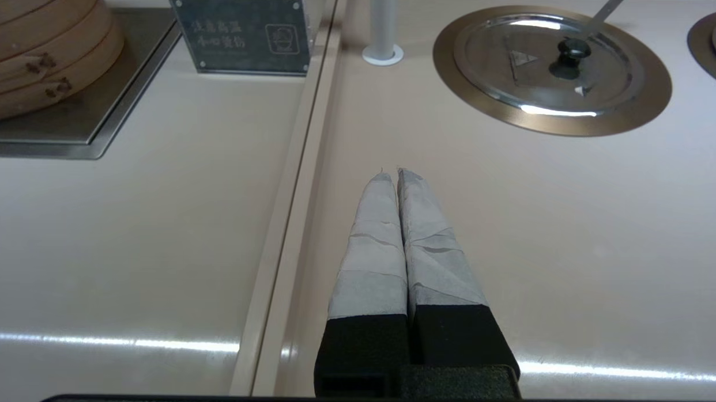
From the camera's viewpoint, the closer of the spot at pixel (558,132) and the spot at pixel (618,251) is the spot at pixel (618,251).
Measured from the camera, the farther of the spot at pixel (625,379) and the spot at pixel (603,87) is the spot at pixel (603,87).
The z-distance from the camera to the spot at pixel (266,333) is 283 millimeters.
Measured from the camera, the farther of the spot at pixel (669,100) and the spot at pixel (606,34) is the spot at pixel (606,34).
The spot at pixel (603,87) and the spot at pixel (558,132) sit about 111 millimeters from each other.
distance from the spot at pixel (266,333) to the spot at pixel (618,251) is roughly 312 millimeters
